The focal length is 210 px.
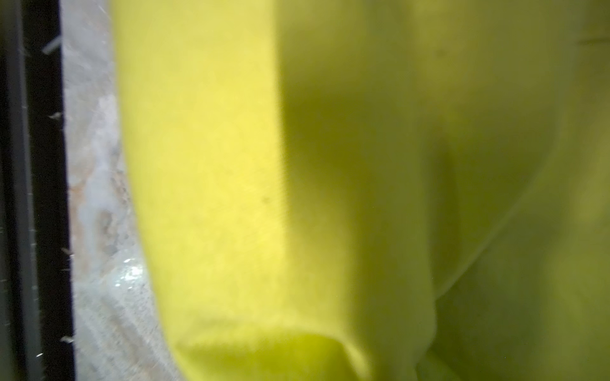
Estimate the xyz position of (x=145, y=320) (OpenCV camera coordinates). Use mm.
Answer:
(-94, 70, 121)

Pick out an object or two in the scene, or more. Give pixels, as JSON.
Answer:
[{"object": "pants", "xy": [214, 165]}]

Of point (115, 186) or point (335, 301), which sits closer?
point (335, 301)

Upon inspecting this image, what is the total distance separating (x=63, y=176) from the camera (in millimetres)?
112

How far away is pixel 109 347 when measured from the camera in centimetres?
12.4

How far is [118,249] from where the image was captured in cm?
11.7

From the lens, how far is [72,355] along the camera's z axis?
122 millimetres

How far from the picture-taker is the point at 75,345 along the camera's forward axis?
0.404 feet

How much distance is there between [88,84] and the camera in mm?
107

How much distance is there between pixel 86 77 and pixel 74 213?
0.07 m

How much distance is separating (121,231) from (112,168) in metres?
0.03

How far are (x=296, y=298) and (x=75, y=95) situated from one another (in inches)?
5.68

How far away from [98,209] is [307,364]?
0.429 feet

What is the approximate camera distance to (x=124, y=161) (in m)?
0.11

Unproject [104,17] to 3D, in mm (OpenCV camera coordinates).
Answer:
(-98, -76, 102)

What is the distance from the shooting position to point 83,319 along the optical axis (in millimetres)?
122

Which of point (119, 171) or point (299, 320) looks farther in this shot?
point (119, 171)

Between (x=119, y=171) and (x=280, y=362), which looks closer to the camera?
(x=280, y=362)
